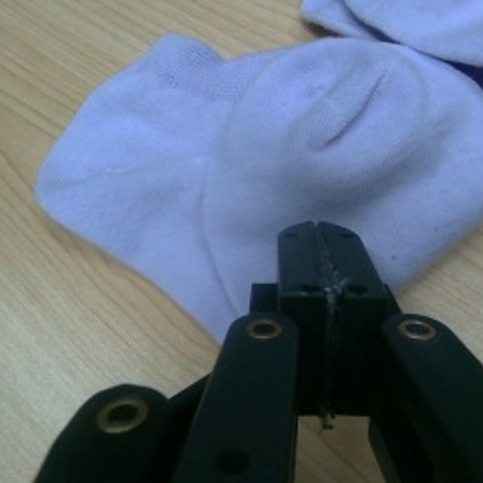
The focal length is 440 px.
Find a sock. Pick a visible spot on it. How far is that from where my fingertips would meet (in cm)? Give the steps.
Where the fingertips would meet: at (305, 266), depth ≈ 11.2 cm
Sock: at (216, 149), depth ≈ 10.8 cm
Ahead = object depth − fingertip depth = 10.8 − 11.2 = -0.4 cm
Right of the fingertips ≈ -2.2 cm
Down from the fingertips ≈ -2.9 cm
Total distance = √(ahead² + right² + down²) = √((-0.4)² + (-2.2)² + (-2.9)²) = 3.7 cm
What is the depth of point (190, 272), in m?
0.099
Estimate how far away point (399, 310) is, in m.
0.081
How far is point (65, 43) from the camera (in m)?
0.157
